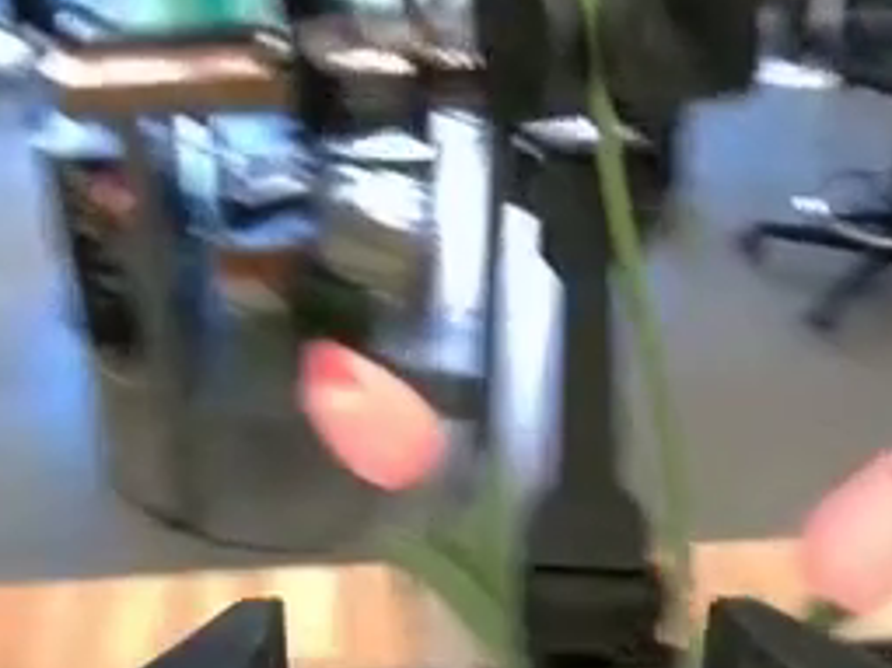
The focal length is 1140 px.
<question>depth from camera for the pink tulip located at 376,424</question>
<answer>35.3 cm</answer>
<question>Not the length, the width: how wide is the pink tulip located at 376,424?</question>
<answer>3.1 cm</answer>
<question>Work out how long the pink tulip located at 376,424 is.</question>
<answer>5.4 cm</answer>
